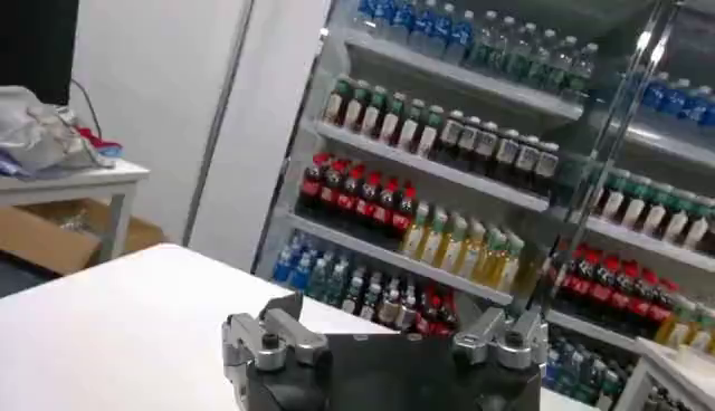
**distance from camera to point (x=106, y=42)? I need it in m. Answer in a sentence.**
That's 2.07 m.

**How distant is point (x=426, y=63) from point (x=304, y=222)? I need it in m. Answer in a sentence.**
I'd say 0.73 m.

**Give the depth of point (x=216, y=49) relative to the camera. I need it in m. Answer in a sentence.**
The camera is 2.00 m from point (x=216, y=49).

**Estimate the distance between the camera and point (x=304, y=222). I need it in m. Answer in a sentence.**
I'd estimate 1.37 m.

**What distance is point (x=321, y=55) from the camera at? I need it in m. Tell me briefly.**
Approximately 1.24 m.

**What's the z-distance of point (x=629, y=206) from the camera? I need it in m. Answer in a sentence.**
I'd say 1.31 m.

